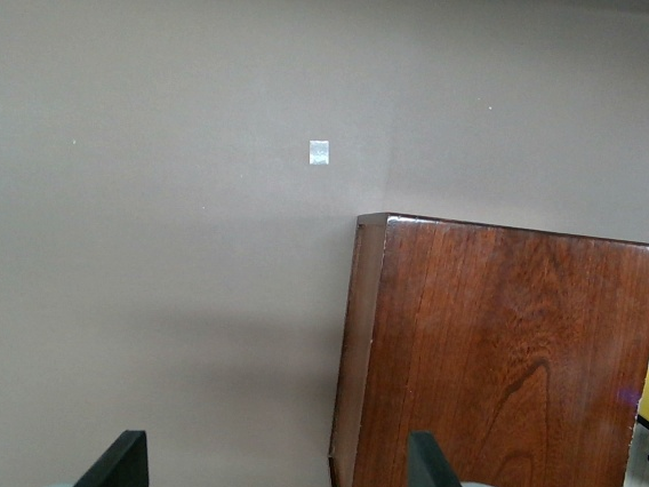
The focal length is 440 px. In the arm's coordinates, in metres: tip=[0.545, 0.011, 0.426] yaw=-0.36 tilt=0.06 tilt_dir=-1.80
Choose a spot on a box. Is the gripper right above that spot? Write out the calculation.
Box: pixel (509, 377)
Going straight down, the gripper lands at: (296, 278)
Offset right in the picture ≈ 0.193 m
Offset up in the picture ≈ -0.064 m
Picture right, in the arm's axes = (cos(yaw), sin(yaw)) = (cos(-0.36), sin(-0.36)) = (0.936, -0.352)
Picture up, in the arm's axes = (-sin(yaw), cos(yaw)) = (0.352, 0.936)
Move = offset right * picture right + offset up * picture up = 0.193 * (0.936, -0.352) + (-0.064) * (0.352, 0.936) = (0.158, -0.128) m
Target = tip + move = (0.545, 0.011) + (0.158, -0.128) = (0.703, -0.117) m
Length of the move = sqrt(0.158^2 + (-0.128)^2) = 0.203 m
Lined up (within 0.02 m)? 0.203 >= 0.02, so no
